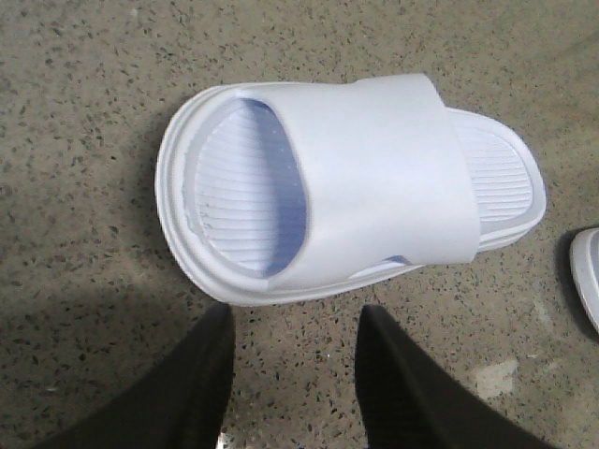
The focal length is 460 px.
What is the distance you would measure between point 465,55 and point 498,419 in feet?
1.04

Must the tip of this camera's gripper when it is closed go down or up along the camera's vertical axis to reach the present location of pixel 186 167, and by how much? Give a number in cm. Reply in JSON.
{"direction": "up", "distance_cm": 4.6}

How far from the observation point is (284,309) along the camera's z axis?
0.20m

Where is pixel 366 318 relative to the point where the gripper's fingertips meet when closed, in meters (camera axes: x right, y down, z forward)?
(0.016, -0.007, -0.011)

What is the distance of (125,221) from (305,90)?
0.293 feet

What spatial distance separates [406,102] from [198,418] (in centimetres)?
16.1

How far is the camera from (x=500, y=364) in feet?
0.85

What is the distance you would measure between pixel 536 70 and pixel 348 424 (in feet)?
1.10

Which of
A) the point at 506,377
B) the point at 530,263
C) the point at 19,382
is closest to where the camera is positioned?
the point at 19,382

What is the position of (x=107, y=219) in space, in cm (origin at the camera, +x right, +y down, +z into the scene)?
(-7.1, 0.5, 17.1)

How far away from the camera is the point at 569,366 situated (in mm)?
294

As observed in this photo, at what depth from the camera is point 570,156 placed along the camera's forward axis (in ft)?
1.24

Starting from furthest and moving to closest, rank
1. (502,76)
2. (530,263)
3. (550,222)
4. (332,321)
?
(502,76) → (550,222) → (530,263) → (332,321)

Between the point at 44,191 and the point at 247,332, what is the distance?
0.09m

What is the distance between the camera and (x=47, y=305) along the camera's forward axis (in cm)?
15.3

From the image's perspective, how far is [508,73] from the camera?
366 millimetres

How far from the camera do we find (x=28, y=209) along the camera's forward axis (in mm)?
159

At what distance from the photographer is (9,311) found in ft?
0.48

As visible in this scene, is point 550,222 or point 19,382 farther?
point 550,222

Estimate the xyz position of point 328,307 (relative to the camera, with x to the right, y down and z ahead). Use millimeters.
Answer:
(13, 47, 212)

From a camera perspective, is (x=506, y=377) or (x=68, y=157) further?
(x=506, y=377)

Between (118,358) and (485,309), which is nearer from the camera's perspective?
(118,358)

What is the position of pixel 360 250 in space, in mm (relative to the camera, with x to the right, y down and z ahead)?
(23, 17, 177)

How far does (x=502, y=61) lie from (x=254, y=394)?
31.6 centimetres

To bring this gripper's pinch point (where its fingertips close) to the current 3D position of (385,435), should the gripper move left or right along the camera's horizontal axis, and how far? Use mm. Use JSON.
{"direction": "right", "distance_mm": 17}

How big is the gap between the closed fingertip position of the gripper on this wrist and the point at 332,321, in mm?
98

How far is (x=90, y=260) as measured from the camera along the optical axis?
0.16 metres
